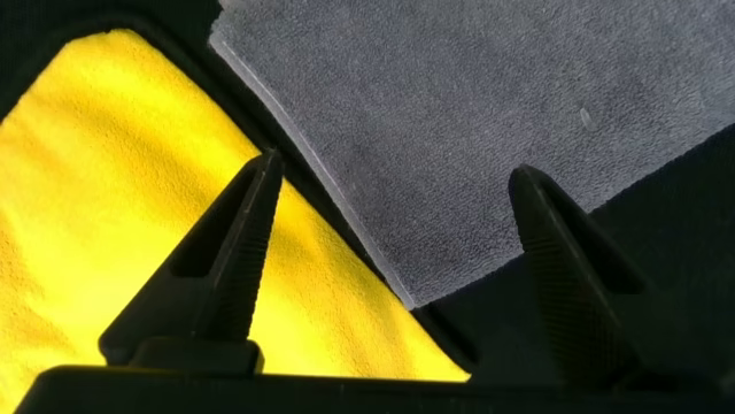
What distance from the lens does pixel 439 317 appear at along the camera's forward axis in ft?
0.648

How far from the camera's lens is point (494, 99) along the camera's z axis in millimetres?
163

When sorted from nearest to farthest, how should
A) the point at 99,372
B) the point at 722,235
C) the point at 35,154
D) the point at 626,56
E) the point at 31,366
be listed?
the point at 99,372
the point at 626,56
the point at 722,235
the point at 35,154
the point at 31,366

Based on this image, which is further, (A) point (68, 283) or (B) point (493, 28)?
(A) point (68, 283)

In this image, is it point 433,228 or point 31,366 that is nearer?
point 433,228

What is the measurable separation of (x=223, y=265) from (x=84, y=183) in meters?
0.160

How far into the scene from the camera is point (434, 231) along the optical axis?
18.3 cm

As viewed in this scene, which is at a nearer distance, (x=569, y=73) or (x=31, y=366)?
(x=569, y=73)

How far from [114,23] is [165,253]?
119mm

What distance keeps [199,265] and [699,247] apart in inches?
8.66

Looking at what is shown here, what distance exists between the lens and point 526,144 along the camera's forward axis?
167 millimetres

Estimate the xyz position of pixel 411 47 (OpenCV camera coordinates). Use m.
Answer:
(0.022, -0.068, 0.160)

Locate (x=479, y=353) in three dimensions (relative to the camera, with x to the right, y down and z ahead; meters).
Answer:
(0.064, 0.079, 0.198)

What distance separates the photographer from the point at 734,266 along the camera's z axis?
0.580 ft

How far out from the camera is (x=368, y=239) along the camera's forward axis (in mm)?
190

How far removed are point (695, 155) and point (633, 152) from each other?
1.26 inches

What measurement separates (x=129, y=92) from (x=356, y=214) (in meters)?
0.131

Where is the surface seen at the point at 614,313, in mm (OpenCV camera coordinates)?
(54, 23, 78)

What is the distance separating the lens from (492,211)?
17.7cm

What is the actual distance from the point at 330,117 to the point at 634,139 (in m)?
0.135

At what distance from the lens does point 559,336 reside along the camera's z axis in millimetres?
98

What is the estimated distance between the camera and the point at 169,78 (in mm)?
185

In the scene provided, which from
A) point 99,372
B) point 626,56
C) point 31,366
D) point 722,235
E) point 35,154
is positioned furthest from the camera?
point 31,366
